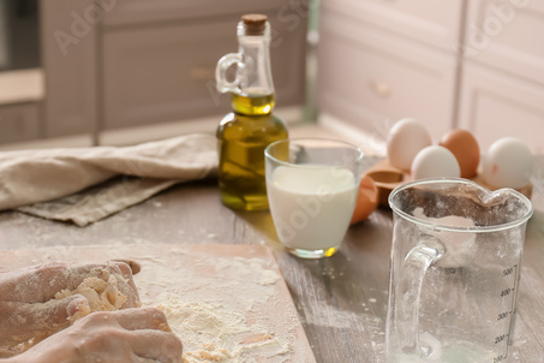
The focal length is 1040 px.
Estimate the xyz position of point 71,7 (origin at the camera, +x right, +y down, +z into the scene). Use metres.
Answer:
(-0.66, -0.57, 3.42)

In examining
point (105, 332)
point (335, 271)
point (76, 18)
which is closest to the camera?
point (105, 332)

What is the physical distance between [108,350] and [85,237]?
459mm

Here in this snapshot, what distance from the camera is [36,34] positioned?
11.1ft

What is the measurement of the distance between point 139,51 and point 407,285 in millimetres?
2799

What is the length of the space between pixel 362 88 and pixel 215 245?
2695 millimetres

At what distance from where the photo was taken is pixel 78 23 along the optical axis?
3.45 metres

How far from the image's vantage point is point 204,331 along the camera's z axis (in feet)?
3.19

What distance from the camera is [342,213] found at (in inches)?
45.5

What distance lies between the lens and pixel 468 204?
1.00m

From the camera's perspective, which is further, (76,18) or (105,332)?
(76,18)

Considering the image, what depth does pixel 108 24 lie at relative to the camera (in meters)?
3.51

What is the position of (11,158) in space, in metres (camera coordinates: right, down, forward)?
(-0.34, -0.03, 1.35)

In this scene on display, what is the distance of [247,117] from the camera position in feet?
4.25

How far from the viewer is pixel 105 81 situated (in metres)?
3.57

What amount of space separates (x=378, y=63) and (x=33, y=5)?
120cm

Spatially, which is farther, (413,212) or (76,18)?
(76,18)

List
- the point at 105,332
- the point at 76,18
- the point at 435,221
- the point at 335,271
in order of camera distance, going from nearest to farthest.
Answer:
the point at 105,332 → the point at 435,221 → the point at 335,271 → the point at 76,18

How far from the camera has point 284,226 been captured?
1.17m

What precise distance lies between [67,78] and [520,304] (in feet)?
8.69

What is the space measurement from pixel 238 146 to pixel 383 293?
30 cm

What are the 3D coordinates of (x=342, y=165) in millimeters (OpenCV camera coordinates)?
(81, -18, 1215)

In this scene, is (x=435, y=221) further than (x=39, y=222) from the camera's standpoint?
No
